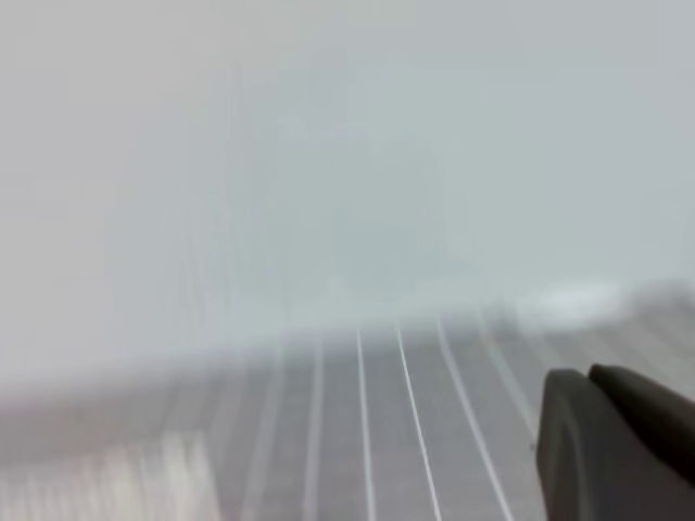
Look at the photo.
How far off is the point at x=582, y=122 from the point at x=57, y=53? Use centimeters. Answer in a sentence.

distance from the point at x=57, y=53 to the point at x=582, y=122 is roughly 57.4 cm

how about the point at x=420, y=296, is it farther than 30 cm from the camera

Yes.

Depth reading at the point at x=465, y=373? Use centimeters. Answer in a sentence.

The point at x=465, y=373 lies at roughly 64.3 cm from the camera.

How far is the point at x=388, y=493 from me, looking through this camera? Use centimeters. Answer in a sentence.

The camera sees the point at x=388, y=493 at a depth of 48.6 cm.

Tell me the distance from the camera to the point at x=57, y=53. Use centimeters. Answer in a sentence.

The point at x=57, y=53 has a depth from the camera of 72.3 cm.

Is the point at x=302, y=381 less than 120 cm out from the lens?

Yes.

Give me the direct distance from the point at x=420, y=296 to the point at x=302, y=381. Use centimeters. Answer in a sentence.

The straight-line distance between the point at x=420, y=296 and the point at x=302, y=381 is 19.4 cm.

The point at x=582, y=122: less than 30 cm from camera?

No.

